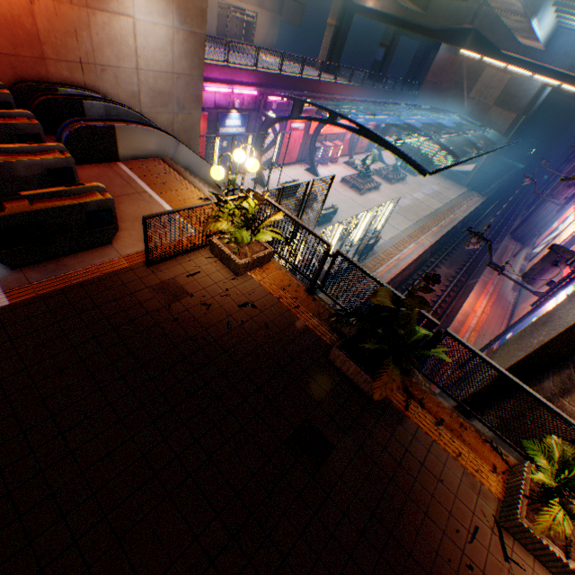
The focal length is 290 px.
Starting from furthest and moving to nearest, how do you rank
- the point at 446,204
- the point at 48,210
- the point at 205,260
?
1. the point at 446,204
2. the point at 205,260
3. the point at 48,210

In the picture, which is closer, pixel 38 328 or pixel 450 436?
pixel 38 328

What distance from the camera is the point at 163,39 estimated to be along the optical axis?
36.4 feet

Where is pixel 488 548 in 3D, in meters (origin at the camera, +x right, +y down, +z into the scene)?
(2.76, 3.59, 3.95)

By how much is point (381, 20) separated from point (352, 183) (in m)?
20.0

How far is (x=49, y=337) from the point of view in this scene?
4398 millimetres

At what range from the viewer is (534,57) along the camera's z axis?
79.8 ft

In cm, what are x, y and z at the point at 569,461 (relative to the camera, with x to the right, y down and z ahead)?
(406, 250, 414)

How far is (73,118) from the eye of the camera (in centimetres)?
866

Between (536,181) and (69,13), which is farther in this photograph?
(536,181)

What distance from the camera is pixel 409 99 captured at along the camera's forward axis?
38.0 meters

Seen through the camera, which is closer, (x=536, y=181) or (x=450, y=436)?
(x=450, y=436)

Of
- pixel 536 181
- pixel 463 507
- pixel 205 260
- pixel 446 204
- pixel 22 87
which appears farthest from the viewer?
pixel 536 181

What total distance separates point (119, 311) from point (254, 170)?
3865 mm

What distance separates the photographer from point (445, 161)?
40.1m

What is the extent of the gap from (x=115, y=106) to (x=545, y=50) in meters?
33.5

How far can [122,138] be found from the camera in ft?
26.8

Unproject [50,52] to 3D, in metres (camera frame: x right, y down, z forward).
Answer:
(-7.57, -7.51, 9.20)

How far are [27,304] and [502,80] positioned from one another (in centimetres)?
4753

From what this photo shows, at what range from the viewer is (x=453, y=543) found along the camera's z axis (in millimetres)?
3887

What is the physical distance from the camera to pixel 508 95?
33.5 m

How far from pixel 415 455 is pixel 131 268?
242 inches

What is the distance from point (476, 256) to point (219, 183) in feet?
86.7
